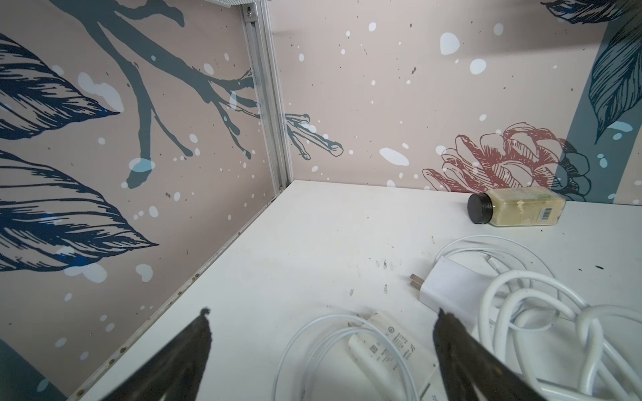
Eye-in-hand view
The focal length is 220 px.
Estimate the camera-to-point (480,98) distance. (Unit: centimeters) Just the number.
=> 40.2
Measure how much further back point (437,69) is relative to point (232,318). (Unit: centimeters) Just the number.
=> 15.8
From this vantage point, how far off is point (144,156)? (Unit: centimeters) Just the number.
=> 29.4
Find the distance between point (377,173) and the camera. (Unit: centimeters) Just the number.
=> 51.8
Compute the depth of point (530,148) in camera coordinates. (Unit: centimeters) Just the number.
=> 40.6
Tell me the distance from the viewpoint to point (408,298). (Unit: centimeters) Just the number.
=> 25.0
